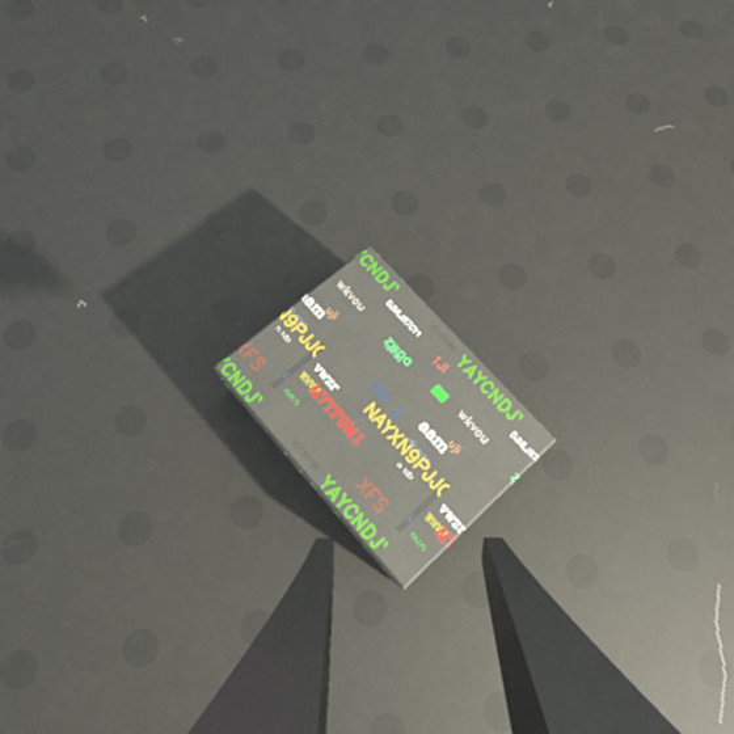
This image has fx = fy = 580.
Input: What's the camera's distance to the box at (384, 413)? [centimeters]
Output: 19.3 cm
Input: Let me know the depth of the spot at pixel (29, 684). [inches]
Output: 7.5 in
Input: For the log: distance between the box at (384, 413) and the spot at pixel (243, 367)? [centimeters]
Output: 4.9 cm
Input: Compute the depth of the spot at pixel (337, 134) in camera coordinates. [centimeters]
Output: 25.6 cm
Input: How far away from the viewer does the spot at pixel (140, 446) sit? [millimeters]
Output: 214 mm
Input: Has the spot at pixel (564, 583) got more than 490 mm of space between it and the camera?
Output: no
